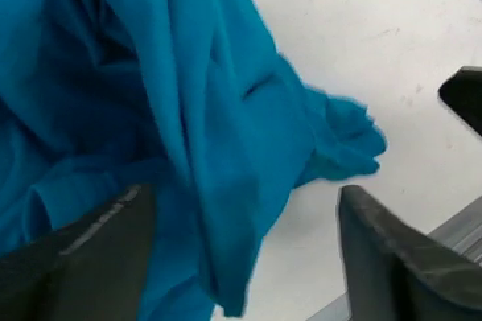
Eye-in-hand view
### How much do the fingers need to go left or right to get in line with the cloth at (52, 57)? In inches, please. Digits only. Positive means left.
+3.6

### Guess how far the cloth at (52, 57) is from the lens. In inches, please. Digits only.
9.4

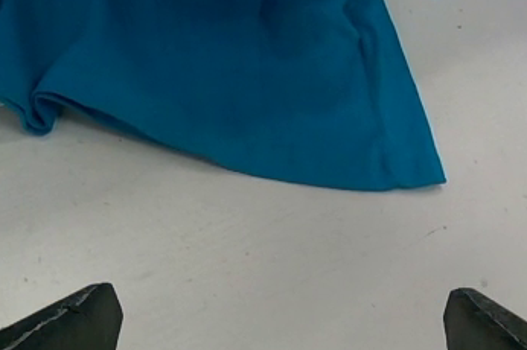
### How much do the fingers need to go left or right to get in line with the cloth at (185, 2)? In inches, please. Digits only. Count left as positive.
+2.8

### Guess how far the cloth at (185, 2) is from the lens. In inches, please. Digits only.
15.0

